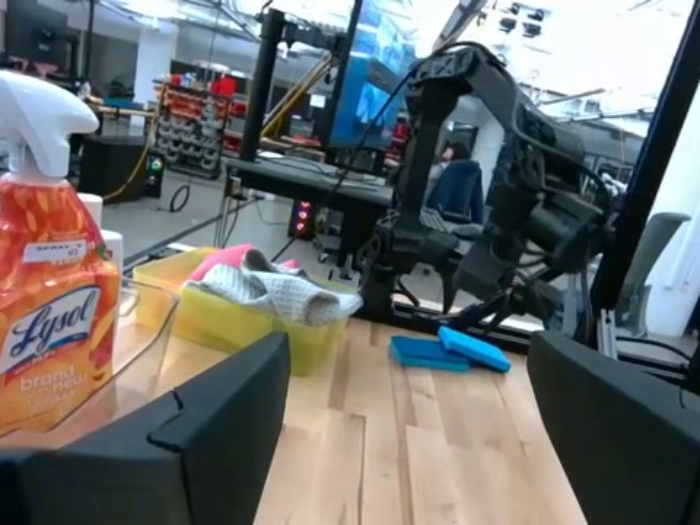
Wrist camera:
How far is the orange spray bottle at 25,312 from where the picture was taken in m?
0.31
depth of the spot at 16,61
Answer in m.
3.87
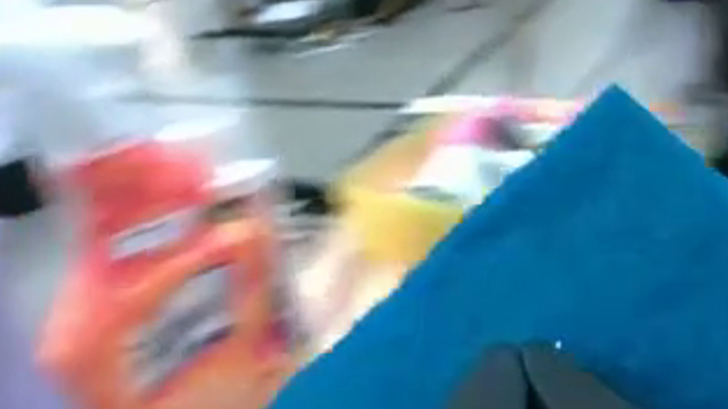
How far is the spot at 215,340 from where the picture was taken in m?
0.40
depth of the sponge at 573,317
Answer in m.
0.11
